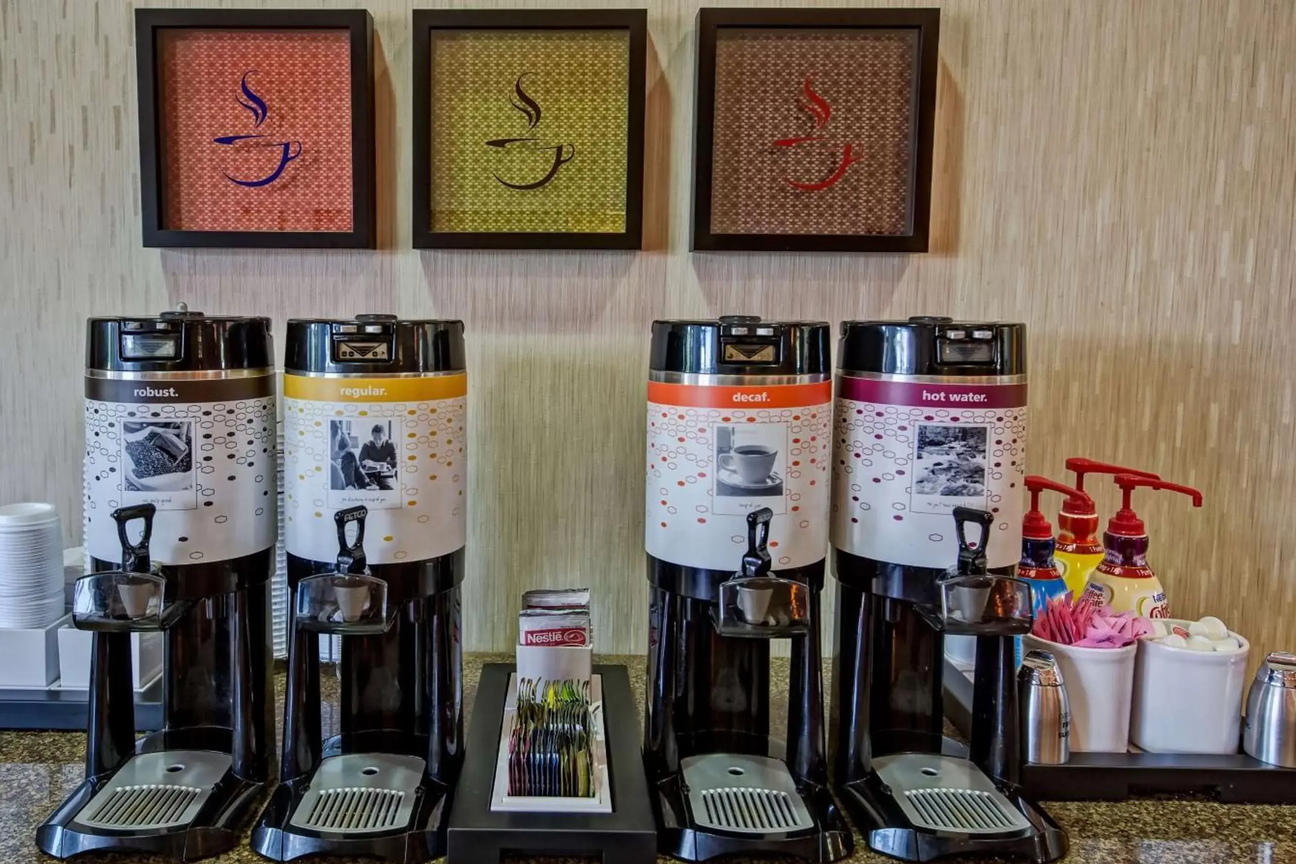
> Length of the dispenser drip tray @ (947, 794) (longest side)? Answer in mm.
around 171 millimeters
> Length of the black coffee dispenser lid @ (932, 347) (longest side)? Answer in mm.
around 182 millimeters
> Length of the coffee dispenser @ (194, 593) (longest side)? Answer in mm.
around 541 millimeters
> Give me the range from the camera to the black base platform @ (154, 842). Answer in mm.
around 1247 millimeters
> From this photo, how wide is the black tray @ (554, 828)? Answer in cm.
around 19 centimeters
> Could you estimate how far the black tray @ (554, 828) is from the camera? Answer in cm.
around 125 centimeters
